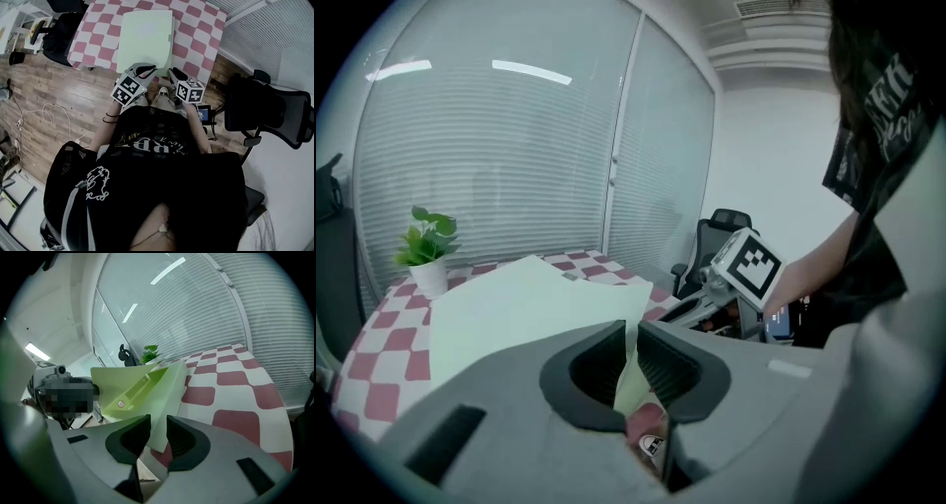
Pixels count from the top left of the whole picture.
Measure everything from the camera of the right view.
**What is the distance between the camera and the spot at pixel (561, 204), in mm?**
roughly 568 millimetres

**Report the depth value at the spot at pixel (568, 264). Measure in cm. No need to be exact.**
roughly 52 centimetres

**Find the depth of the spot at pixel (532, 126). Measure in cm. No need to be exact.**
roughly 39 centimetres

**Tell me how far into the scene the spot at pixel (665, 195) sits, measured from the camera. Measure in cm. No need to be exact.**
roughly 98 centimetres

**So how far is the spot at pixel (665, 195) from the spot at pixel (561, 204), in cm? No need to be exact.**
roughly 69 centimetres

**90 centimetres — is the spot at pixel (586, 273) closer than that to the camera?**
yes

